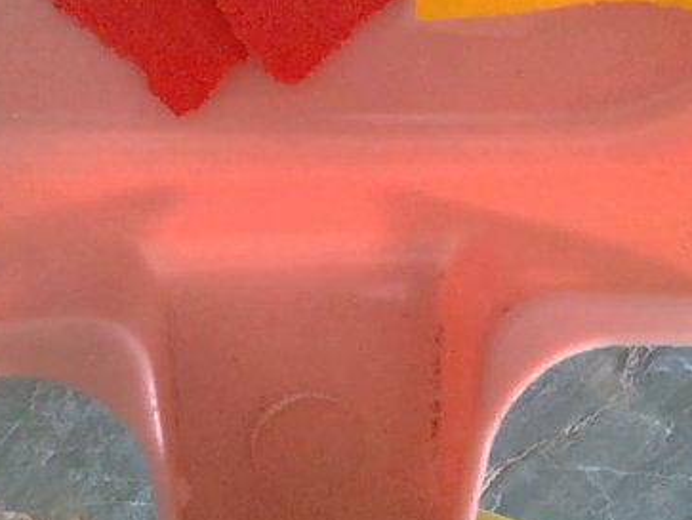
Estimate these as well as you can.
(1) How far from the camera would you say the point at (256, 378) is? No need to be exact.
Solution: 6 cm
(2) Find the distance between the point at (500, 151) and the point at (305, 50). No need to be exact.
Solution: 2 cm
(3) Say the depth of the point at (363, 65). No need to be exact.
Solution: 8 cm
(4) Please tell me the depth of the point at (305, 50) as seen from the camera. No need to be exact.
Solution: 8 cm
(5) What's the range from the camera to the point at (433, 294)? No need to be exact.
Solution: 6 cm
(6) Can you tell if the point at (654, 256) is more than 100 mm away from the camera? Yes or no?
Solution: no
